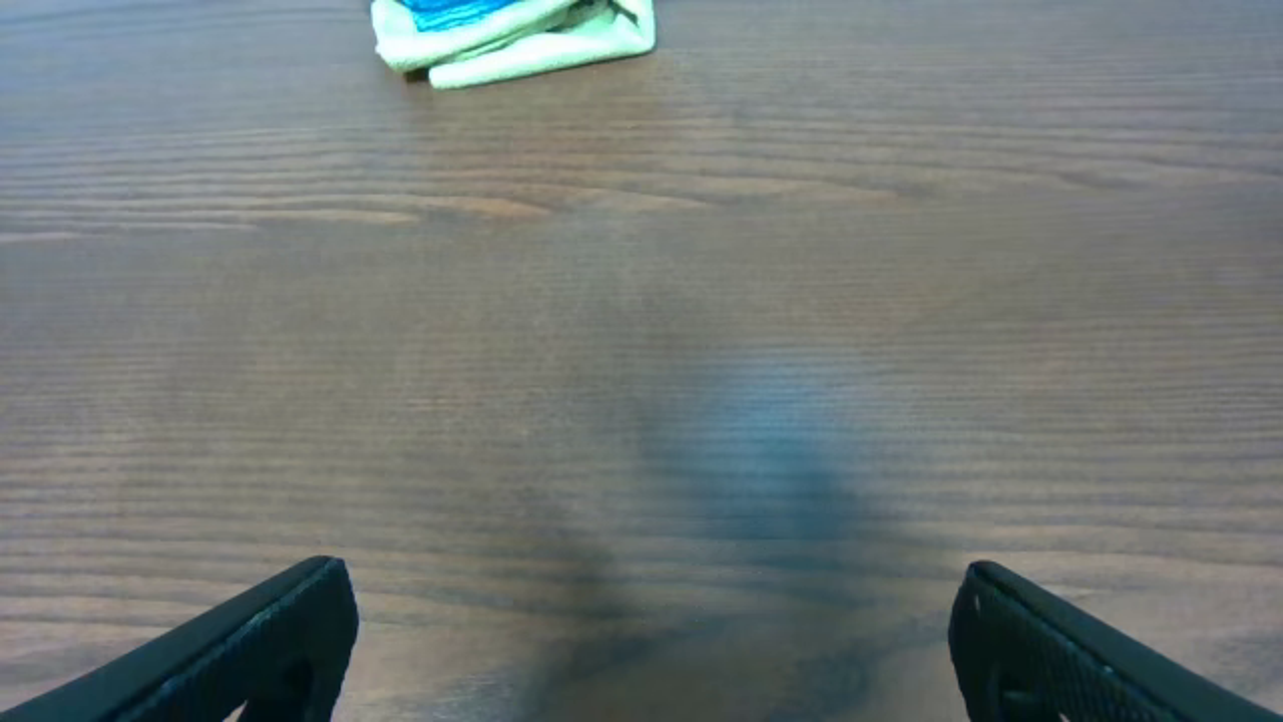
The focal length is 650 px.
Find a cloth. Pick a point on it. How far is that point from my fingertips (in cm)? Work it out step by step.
Where the fingertips would meet: at (639, 593), depth ~ 9.5 cm
Cloth: at (484, 41), depth ~ 35.0 cm
Forward = object depth - fingertip depth = 35.0 - 9.5 = 25.5 cm
Right of the fingertips ~ -8.6 cm
Down from the fingertips ~ -20.7 cm
Distance = sqrt(forward**2 + right**2 + down**2) = sqrt(25.5**2 + (-8.6)**2 + (-20.7)**2) = 34.0 cm
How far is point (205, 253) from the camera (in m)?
0.295
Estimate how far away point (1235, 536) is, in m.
0.206
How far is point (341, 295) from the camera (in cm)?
27.7
